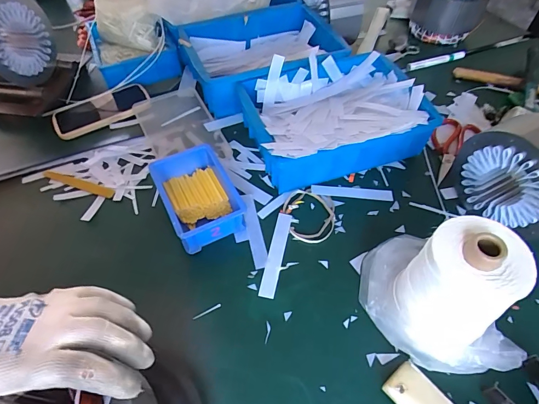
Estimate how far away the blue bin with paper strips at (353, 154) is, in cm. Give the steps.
Opposite edges: (255, 143), (425, 97)
True size ≈ 28.7 cm
Apparent size = √((425 − 255)² + (143 − 97)²) = 176 px
Focal length ≈ 350 px
Distance from the camera = focal length × true size ÷ apparent size = 350 × 28.7 ÷ 176 = 57.1 cm
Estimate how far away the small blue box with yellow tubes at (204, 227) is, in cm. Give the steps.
Opposite edges: (177, 153), (220, 239)
True size ≈ 14.1 cm
Apparent size = √((220 − 177)² + (239 − 153)²) = 96 px
Distance from the camera = focal length × true size ÷ apparent size = 350 × 14.1 ÷ 96 = 51.4 cm
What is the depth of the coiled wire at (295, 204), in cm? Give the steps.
Opposite edges: (280, 212), (334, 212)
True size ≈ 8.1 cm
Apparent size = 334 − 280 = 54 px
Distance from the camera = focal length × true size ÷ apparent size = 350 × 8.1 ÷ 54 = 52.5 cm
